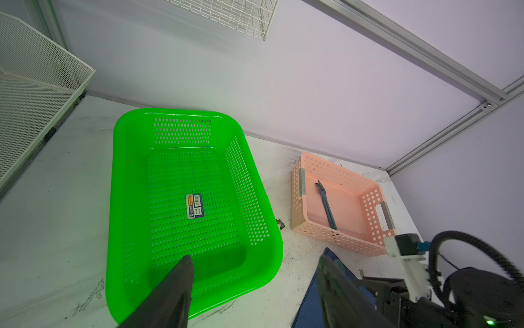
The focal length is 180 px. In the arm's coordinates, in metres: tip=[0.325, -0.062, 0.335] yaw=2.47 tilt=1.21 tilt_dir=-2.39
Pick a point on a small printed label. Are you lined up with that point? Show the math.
Small printed label: at (194, 205)
Going straight down, the gripper lands at: (196, 310)
Error right in the image ~ -0.029 m
Error up in the image ~ 0.183 m
Image right, in the arm's axes = (cos(yaw), sin(yaw)) = (cos(2.47), sin(2.47)) = (-0.783, 0.622)
Image up, in the arm's axes = (-sin(yaw), cos(yaw)) = (-0.622, -0.783)
Move = error right * image right + error up * image up = -0.029 * (-0.783, 0.622) + 0.183 * (-0.622, -0.783) = (-0.091, -0.161) m
New position = tip + move = (0.325, -0.062) + (-0.091, -0.161) = (0.234, -0.223) m
Length of the move = sqrt((-0.091)**2 + (-0.161)**2) = 0.185 m
Lined up (within 0.02 m)? 0.185 >= 0.02, so no
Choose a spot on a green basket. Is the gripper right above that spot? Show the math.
Green basket: at (253, 171)
Going straight down, the gripper lands at: (196, 310)
Error right in the image ~ 0.075 m
Error up in the image ~ 0.233 m
Image right, in the arm's axes = (cos(yaw), sin(yaw)) = (cos(2.47), sin(2.47)) = (-0.783, 0.622)
Image up, in the arm's axes = (-sin(yaw), cos(yaw)) = (-0.622, -0.783)
Move = error right * image right + error up * image up = 0.075 * (-0.783, 0.622) + 0.233 * (-0.622, -0.783) = (-0.204, -0.136) m
New position = tip + move = (0.325, -0.062) + (-0.204, -0.136) = (0.121, -0.198) m
Length of the move = sqrt((-0.204)**2 + (-0.136)**2) = 0.245 m
Lined up (within 0.02 m)? 0.245 >= 0.02, so no
